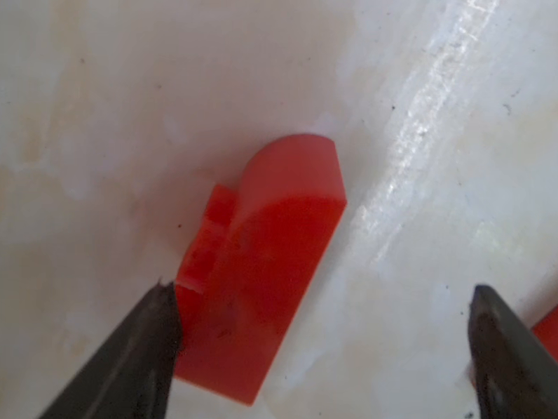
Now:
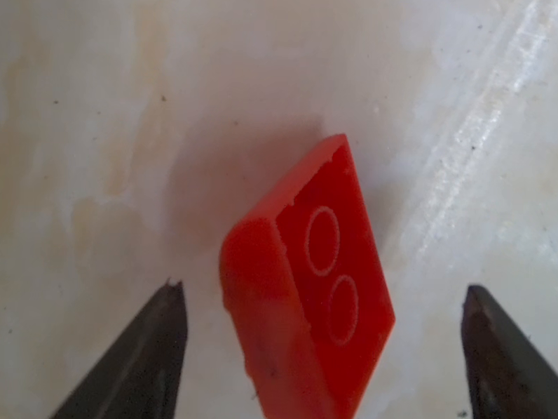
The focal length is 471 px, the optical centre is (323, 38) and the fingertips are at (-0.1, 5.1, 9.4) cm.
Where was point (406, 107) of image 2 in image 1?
[328, 69]
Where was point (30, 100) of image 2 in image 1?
out of view
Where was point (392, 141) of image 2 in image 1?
[315, 102]
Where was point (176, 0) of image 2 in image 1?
out of view
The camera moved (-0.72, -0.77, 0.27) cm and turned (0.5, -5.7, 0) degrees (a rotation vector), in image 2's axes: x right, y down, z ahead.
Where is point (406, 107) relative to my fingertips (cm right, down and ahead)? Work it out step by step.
Match in image 1: (328, 69)
Lens distortion: small, but non-square pixels can throw off triangulation
Estimated depth ≈ 11.9 cm
Right of the camera = (x - centre x) · depth / focal length = (406 - 323) · 11.9 / 471 = 2.1 cm
Down from the camera = (y - centre y) · depth / focal length = (107 - 38) · 11.9 / 471 = 1.7 cm
Offset = (right, down, depth) - fingertips = (2.1, 1.7, 11.9) - (-0.1, 5.1, 9.4) = (2.2, -3.4, 2.5) cm
Is that point where the fingertips would close? no
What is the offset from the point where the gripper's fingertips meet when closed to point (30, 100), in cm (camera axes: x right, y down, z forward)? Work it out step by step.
Match in image 1: out of view, so can't triangulate
Estimated depth ≈ 11.7 cm
Right of the camera = (x - centre x) · depth / focal length = (30 - 323) · 11.7 / 471 = -7.3 cm
Down from the camera = (y - centre y) · depth / focal length = (100 - 38) · 11.7 / 471 = 1.5 cm
Offset = (right, down, depth) - fingertips = (-7.3, 1.5, 11.7) - (-0.1, 5.1, 9.4) = (-7.2, -3.6, 2.3) cm
Is that point where the fingertips would close? no
